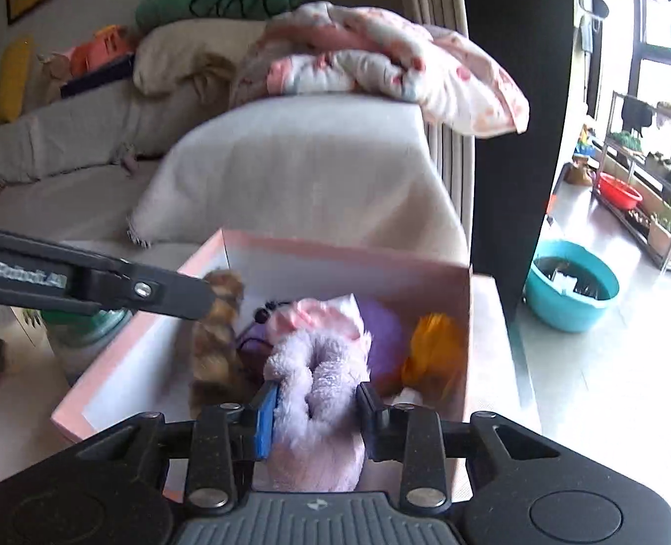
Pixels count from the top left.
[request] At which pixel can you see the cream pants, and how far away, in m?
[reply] I can't find the cream pants in this picture.
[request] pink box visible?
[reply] yes
